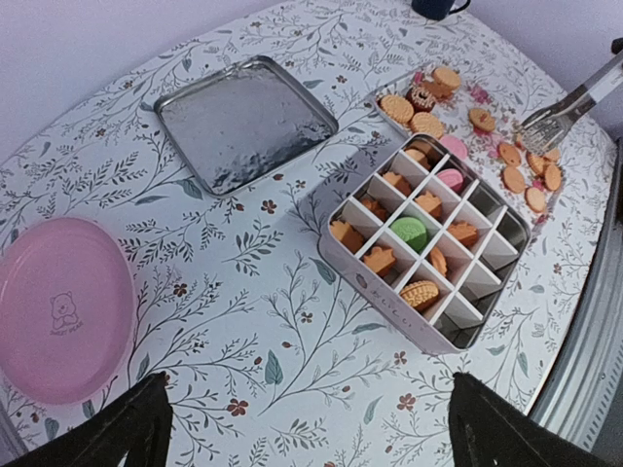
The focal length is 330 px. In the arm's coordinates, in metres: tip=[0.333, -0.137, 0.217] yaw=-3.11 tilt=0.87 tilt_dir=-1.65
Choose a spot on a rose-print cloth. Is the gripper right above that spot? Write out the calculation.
Rose-print cloth: at (288, 374)
Where the gripper would land: (281, 376)
Offset right in the image: about 0.007 m
Offset up in the image: about 0.003 m
Image right, in the arm's axes = (cos(yaw), sin(yaw)) = (cos(-3.11), sin(-3.11)) = (-1.000, -0.032)
Image up, in the arm's axes = (-sin(yaw), cos(yaw)) = (0.032, -1.000)
Move = offset right * image right + offset up * image up = 0.007 * (-1.000, -0.032) + 0.003 * (0.032, -1.000) = (-0.007, -0.003) m
Goal = tip + move = (0.333, -0.137) + (-0.007, -0.003) = (0.326, -0.140) m
Length of the move = sqrt((-0.007)^2 + (-0.003)^2) = 0.008 m
Lined up (within 0.02 m)? 0.008 < 0.02, so yes
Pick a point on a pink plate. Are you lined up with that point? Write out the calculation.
Pink plate: at (65, 277)
Where the gripper would land: (281, 376)
Offset right in the image: about -0.237 m
Offset up in the image: about 0.079 m
Image right, in the arm's axes = (cos(yaw), sin(yaw)) = (cos(-3.11), sin(-3.11)) = (-1.000, -0.032)
Image up, in the arm's axes = (-sin(yaw), cos(yaw)) = (0.032, -1.000)
Move = offset right * image right + offset up * image up = -0.237 * (-1.000, -0.032) + 0.079 * (0.032, -1.000) = (0.240, -0.071) m
Goal = tip + move = (0.333, -0.137) + (0.240, -0.071) = (0.573, -0.208) m
Length of the move = sqrt(0.240^2 + (-0.071)^2) = 0.250 m
Lined up (within 0.02 m)? 0.250 >= 0.02, so no
